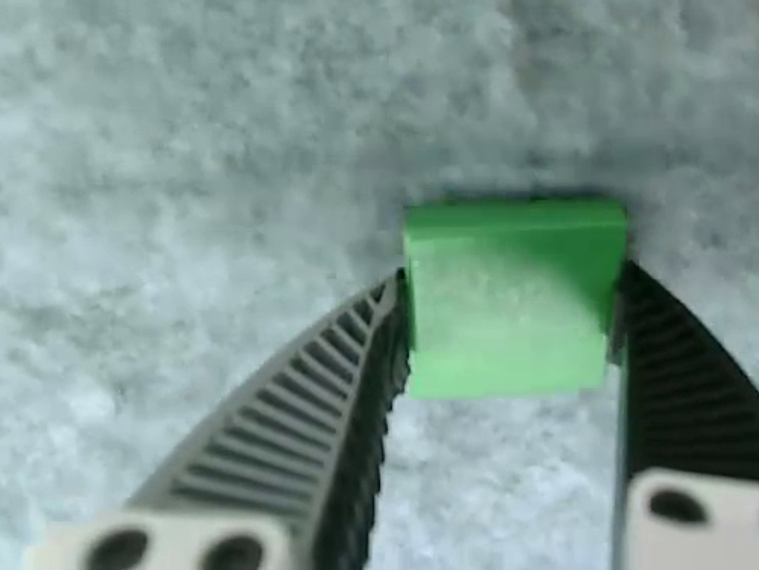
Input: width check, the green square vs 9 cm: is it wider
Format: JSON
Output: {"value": false}
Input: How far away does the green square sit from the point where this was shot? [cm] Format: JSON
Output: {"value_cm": 11.5}
